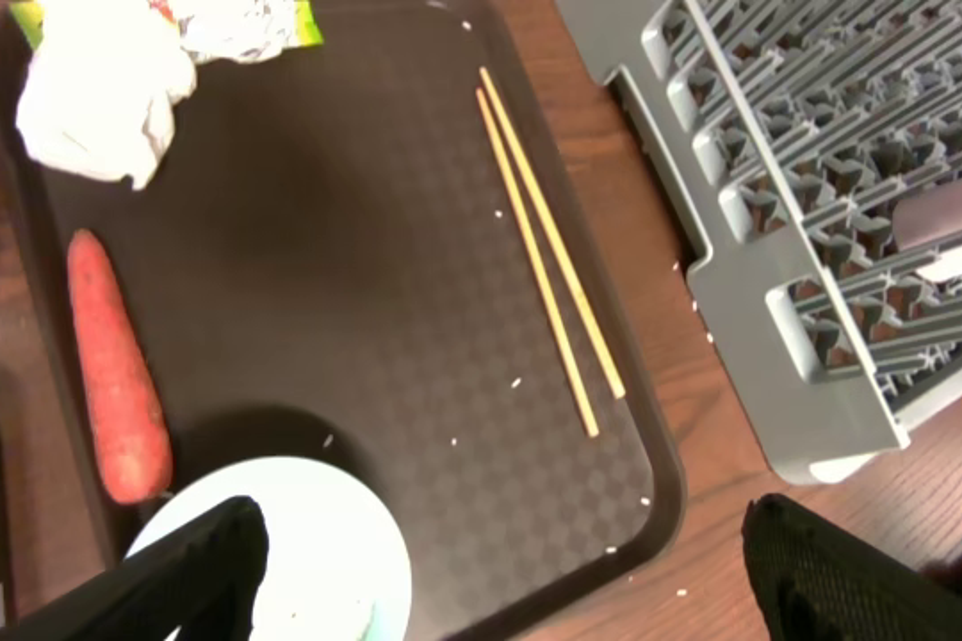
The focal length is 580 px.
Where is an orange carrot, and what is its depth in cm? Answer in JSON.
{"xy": [130, 433], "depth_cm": 26.0}
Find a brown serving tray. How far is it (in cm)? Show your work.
Pixel: (328, 283)
Edges: (58, 378), (590, 237)
Size in pixels = sqrt((590 - 58)**2 + (378 - 237)**2) = 550 px
Real size ~ 30.4 cm
Distance = focal length * real size / size in pixels = 580 * 30.4 / 550 = 32.1 cm
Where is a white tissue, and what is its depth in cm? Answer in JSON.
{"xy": [109, 68], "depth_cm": 29.5}
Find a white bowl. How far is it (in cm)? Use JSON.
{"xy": [335, 586], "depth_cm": 28.0}
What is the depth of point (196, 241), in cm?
31.3
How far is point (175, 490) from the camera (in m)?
0.282
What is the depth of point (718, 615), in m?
0.367
